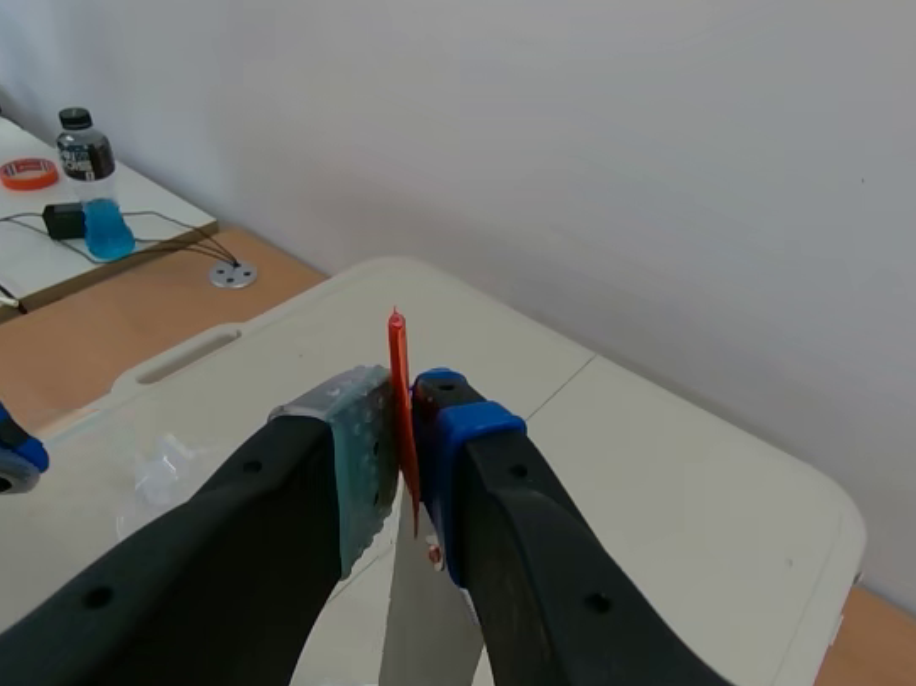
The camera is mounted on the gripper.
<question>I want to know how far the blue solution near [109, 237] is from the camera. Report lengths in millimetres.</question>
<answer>1033 mm.</answer>
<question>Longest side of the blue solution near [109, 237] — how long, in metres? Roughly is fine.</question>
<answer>0.09 m.</answer>
